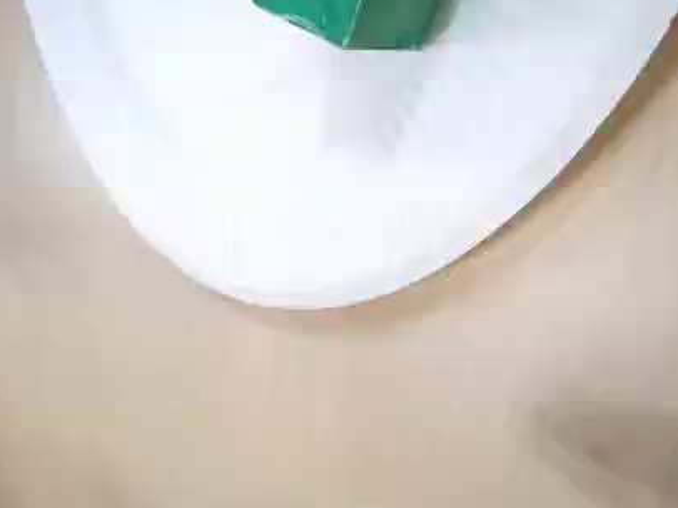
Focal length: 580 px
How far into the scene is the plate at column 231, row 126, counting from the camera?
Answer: 13.7 centimeters
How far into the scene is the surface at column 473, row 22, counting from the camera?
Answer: 10.5 centimeters
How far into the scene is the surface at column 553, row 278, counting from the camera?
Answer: 11.3 centimeters
